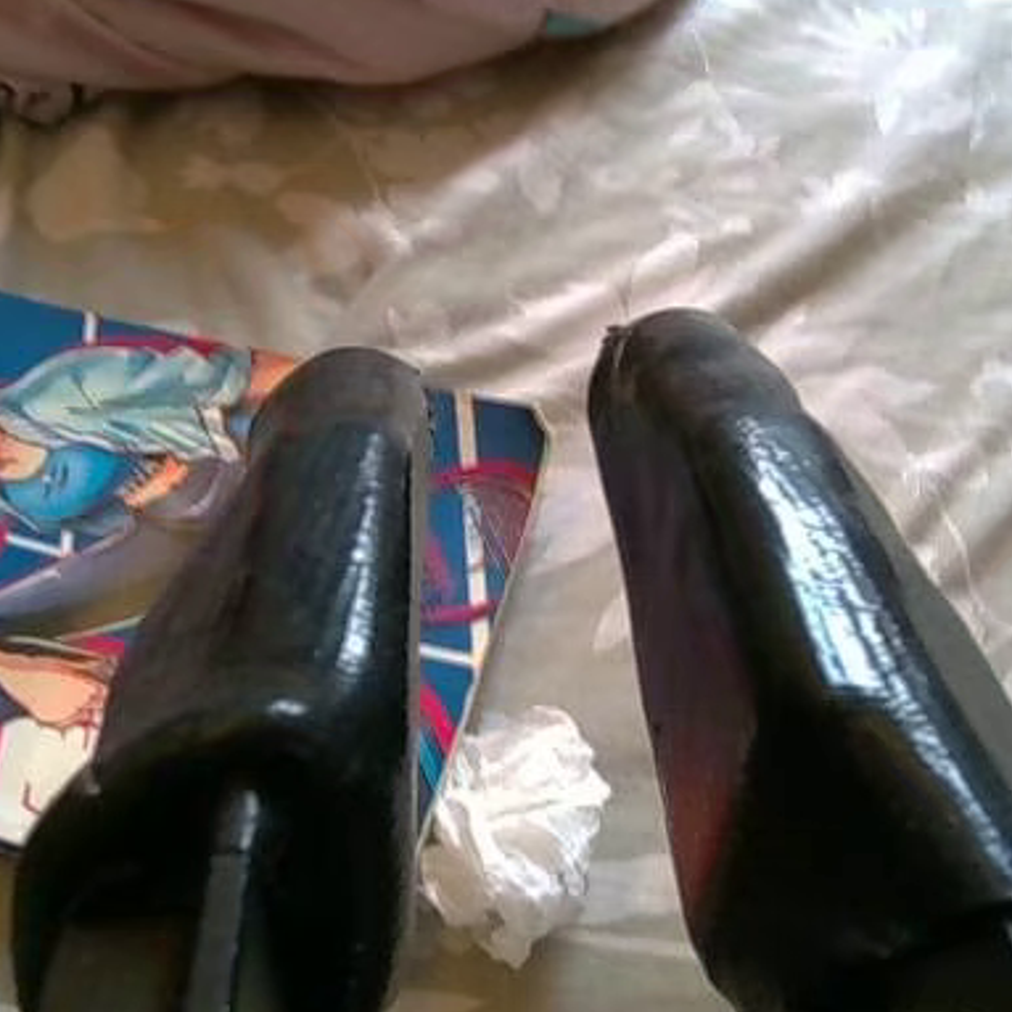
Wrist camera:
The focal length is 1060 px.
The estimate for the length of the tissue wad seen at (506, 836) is 60 millimeters.
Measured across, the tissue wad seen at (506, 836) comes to 39 millimeters.
